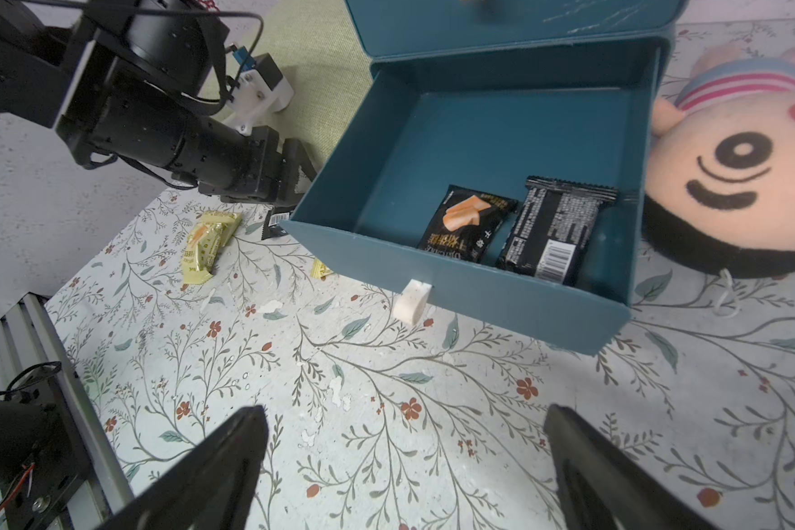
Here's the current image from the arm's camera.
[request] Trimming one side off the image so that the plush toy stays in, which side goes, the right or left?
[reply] left
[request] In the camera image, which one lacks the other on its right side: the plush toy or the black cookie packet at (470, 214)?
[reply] the plush toy
